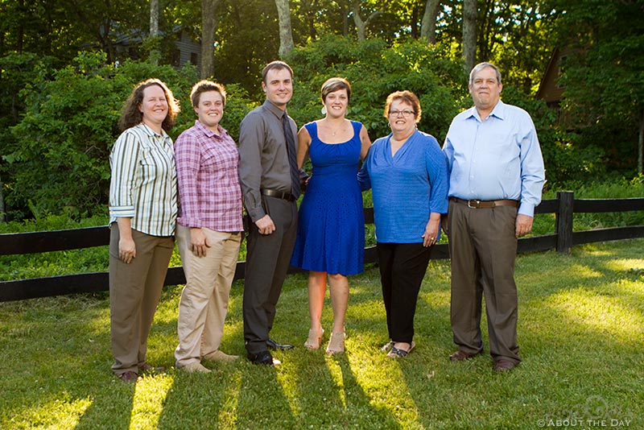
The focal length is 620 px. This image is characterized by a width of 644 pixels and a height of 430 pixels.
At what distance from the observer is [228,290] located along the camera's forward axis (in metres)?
4.60

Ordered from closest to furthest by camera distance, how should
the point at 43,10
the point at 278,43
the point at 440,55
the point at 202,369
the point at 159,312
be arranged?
the point at 202,369 → the point at 159,312 → the point at 440,55 → the point at 43,10 → the point at 278,43

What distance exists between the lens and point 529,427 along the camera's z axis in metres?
3.41

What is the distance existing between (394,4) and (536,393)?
97.3ft

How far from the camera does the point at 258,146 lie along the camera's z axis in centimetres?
445

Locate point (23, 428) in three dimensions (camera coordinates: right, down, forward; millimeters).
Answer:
(-1678, 1202, 3463)

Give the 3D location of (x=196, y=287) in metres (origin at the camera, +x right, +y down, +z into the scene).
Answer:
(-0.88, 0.51, 4.33)

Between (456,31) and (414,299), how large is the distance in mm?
31074

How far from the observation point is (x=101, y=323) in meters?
5.71

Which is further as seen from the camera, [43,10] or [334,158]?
[43,10]

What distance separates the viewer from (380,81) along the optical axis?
1241cm

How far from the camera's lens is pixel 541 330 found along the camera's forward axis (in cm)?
527

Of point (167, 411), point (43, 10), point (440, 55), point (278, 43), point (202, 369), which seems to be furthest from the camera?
point (278, 43)

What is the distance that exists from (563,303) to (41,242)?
16.3 ft

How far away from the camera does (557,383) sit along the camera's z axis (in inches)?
157

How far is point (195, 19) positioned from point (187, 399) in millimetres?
26389

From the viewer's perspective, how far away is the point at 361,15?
2948 centimetres

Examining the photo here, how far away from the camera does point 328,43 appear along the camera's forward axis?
14148 millimetres

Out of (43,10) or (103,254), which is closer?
(103,254)

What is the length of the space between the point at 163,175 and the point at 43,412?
5.32 ft

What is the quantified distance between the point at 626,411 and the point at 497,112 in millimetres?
2111

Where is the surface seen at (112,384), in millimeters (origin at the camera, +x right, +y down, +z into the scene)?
(-1389, 1123, 4078)

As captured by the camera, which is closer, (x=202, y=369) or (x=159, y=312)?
(x=202, y=369)
